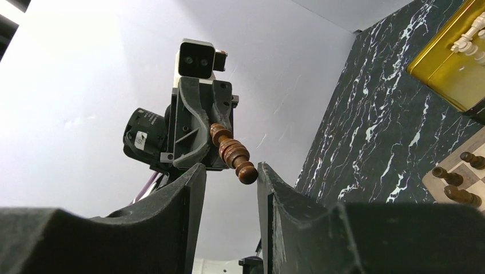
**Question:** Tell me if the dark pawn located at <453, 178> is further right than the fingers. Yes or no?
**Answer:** Yes.

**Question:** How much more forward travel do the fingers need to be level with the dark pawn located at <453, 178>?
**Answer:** 7 centimetres.

